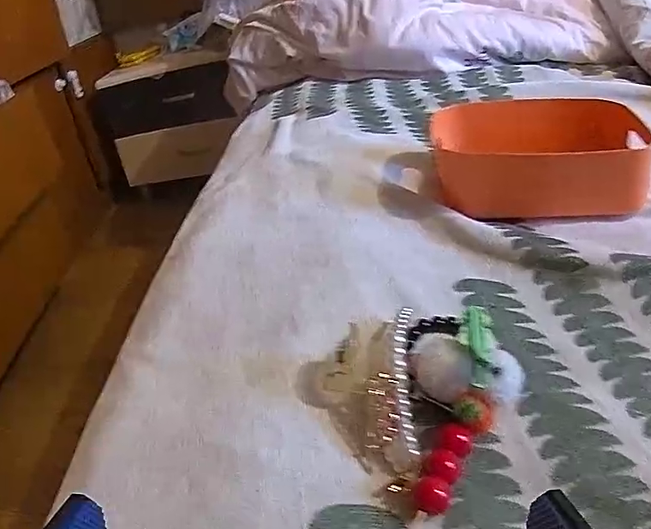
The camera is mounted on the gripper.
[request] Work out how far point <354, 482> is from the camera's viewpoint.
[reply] That's 0.240 meters.
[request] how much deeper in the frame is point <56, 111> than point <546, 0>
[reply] 0.433 meters farther.
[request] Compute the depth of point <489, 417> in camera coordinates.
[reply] Looks like 0.254 meters.
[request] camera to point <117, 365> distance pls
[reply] Around 0.374 meters.
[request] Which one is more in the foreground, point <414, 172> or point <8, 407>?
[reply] Point <414, 172> is in front.
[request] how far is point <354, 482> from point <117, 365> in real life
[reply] Somewhere around 0.220 meters.
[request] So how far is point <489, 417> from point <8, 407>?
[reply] They're about 1.018 meters apart.
